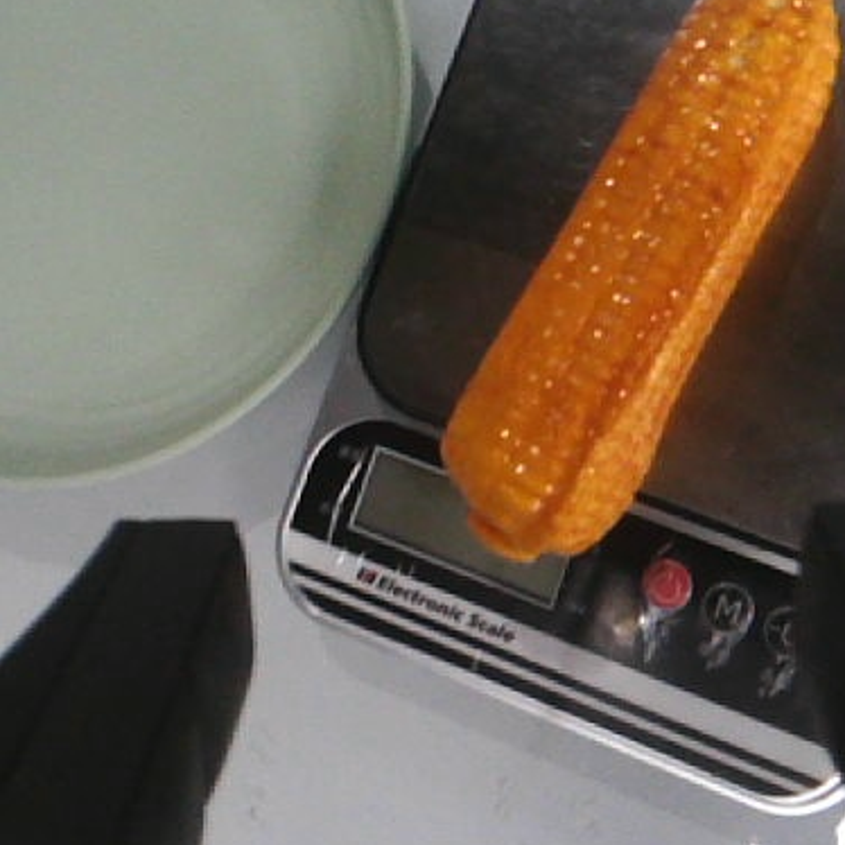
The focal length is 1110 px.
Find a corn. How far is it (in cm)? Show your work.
Location: (651, 283)
Endpoints: (575, 209), (729, 300)
Size in pixels = sqrt((729 - 575)^2 + (300 - 209)^2) = 179 px
Real size: about 3.6 cm
Depth = focal length * real size / size in pixels = 1110 * 3.6 / 179 = 22.3 cm
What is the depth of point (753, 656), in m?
0.256
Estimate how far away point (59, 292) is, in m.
0.312
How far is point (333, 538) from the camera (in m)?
0.276
